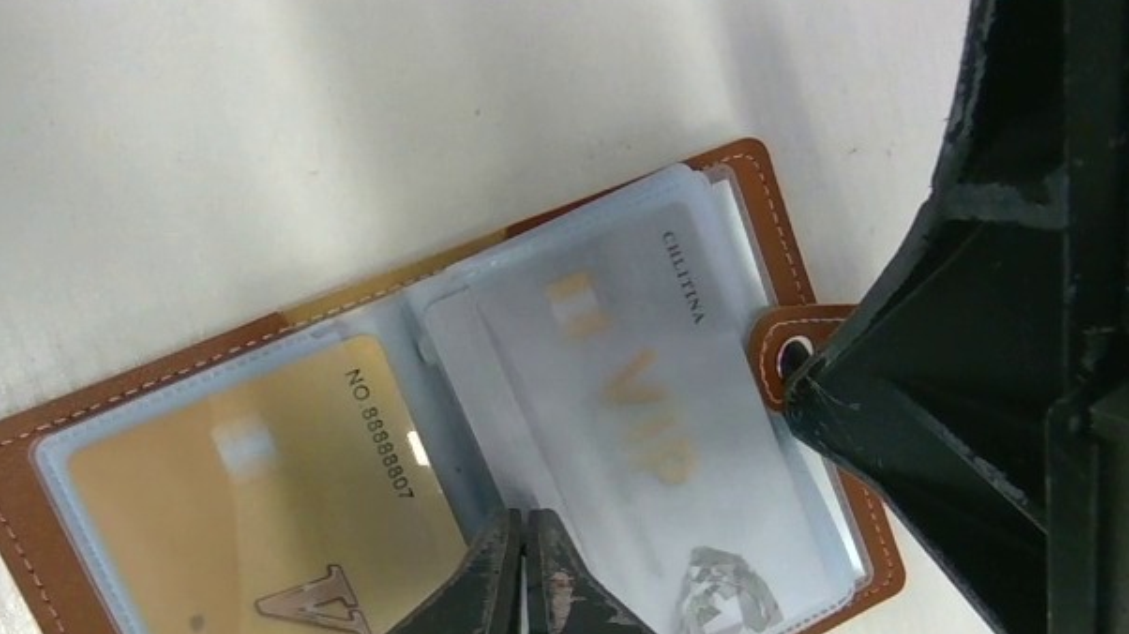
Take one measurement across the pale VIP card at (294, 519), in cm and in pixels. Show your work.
True span ≈ 5.4 cm
Edge pixels: (123, 591), (426, 465)
Apparent span = sqrt((426 - 123)^2 + (591 - 465)^2) = 328 px
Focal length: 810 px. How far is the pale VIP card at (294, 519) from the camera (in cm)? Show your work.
Distance = focal length * true span / apparent span = 810 * 5.4 / 328 = 13.3 cm
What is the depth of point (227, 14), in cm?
13.6
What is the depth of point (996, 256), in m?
0.10
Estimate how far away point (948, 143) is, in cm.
8.5
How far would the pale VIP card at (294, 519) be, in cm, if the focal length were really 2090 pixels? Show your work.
Distance = focal length * true span / apparent span = 2090 * 5.4 / 328 = 34.4 cm
